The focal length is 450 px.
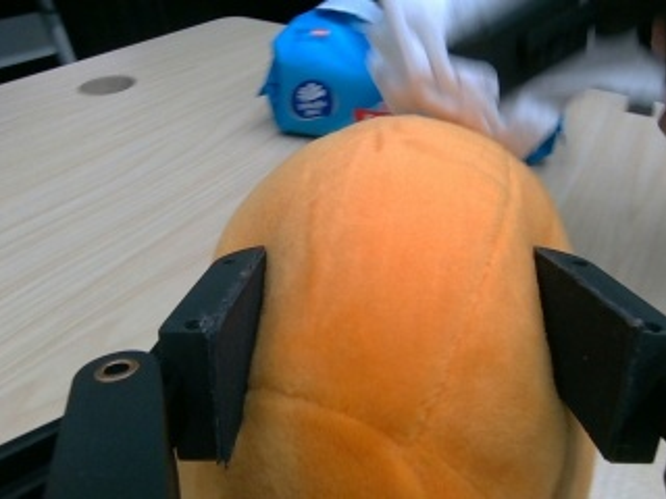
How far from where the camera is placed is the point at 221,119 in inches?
14.73

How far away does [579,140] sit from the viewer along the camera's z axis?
0.338 m

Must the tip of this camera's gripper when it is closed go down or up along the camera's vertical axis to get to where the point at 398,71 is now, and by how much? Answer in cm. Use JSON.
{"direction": "up", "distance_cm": 5.9}

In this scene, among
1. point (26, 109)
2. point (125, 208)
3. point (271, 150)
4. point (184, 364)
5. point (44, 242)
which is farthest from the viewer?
point (26, 109)

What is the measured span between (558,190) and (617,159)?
7.1 centimetres

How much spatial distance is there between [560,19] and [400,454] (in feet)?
0.399

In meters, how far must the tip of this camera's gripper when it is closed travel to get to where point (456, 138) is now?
0.041

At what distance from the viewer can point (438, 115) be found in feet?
0.436

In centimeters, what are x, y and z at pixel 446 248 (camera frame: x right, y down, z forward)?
(2.1, 0.0, 8.4)

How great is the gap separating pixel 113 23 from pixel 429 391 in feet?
6.182

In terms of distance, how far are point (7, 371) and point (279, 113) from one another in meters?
0.229

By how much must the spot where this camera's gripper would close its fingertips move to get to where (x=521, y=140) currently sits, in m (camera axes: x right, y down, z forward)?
(0.044, -0.043, 0.028)

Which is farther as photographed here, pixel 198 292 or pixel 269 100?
pixel 269 100

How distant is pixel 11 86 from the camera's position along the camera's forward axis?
438 millimetres

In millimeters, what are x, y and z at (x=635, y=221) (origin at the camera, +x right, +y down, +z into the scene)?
(183, -17, 262)

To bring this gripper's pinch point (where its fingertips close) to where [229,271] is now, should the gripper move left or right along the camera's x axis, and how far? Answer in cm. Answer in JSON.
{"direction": "left", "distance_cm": 3.5}

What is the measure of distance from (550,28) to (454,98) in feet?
0.106

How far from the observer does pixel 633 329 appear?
0.213 ft

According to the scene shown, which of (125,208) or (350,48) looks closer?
(125,208)

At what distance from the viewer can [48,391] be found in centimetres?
18.8

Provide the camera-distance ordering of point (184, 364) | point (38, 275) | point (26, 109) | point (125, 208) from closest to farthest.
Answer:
point (184, 364)
point (38, 275)
point (125, 208)
point (26, 109)

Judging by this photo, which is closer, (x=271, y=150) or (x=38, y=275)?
(x=38, y=275)

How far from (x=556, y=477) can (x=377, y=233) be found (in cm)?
5.5

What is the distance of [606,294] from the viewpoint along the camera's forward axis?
0.240ft

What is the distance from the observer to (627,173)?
302 mm

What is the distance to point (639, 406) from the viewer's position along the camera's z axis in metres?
0.067

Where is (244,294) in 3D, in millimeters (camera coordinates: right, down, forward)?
(-16, 8, 81)
